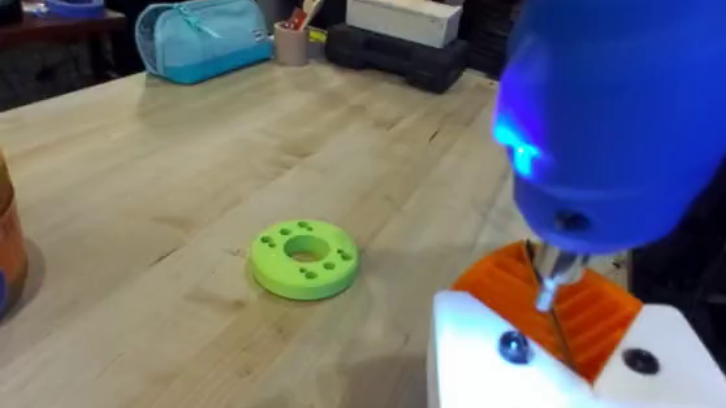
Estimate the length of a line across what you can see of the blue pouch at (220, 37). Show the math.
True size ~ 20.9 cm
Opposite edges: (138, 48), (267, 32)
Apparent size = sqrt((267 - 138)**2 + (48 - 32)**2) = 130 px
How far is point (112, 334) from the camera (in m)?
0.326
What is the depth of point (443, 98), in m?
0.827
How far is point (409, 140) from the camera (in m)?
0.661
